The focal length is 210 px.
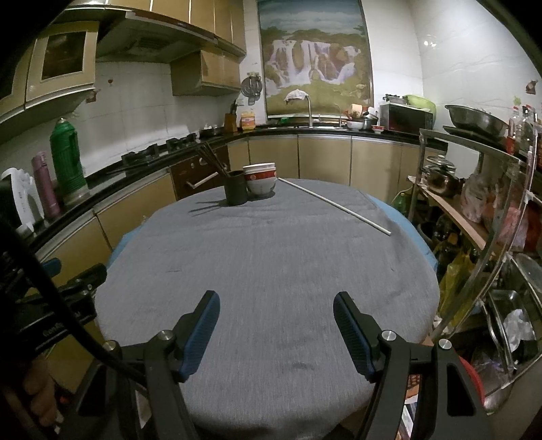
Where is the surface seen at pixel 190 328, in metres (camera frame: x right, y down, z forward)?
(-0.038, 0.041, 0.084)

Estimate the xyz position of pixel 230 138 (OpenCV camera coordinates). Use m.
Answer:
(-0.321, -0.731, 1.371)

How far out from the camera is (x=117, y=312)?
309mm

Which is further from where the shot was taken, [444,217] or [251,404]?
[444,217]

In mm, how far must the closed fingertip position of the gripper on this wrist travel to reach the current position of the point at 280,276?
259

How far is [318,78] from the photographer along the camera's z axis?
1.64 meters

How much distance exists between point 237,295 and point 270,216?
0.972ft

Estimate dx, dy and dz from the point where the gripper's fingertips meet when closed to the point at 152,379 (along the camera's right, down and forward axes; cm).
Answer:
(-4.5, 1.4, -7.7)

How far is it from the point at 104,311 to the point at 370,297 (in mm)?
522

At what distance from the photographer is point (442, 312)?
61.2cm

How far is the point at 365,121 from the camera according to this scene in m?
1.52

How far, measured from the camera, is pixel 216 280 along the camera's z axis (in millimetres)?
385

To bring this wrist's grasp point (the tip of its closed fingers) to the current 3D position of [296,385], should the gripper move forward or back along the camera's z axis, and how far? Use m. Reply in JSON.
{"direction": "forward", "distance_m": 0.083}

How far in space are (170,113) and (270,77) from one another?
44.13 inches

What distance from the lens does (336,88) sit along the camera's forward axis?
65.07 inches

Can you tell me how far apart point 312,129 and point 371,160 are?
528mm

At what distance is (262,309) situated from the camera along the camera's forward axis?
12.70 inches

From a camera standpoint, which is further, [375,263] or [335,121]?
[335,121]

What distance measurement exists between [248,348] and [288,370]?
0.214 ft

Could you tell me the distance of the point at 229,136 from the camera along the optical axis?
54.12 inches

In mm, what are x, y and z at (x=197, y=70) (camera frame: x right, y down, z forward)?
(-610, -1337, 1174)

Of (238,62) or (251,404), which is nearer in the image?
(251,404)

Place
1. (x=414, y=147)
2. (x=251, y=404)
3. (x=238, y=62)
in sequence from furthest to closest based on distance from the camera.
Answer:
(x=238, y=62) → (x=414, y=147) → (x=251, y=404)

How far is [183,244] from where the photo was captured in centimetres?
50.0

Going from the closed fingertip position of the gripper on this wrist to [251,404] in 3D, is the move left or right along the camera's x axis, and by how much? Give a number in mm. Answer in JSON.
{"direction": "left", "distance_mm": 29}

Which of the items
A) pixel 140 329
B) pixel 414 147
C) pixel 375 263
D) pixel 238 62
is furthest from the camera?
pixel 238 62

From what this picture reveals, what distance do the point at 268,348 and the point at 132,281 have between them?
1.126 ft
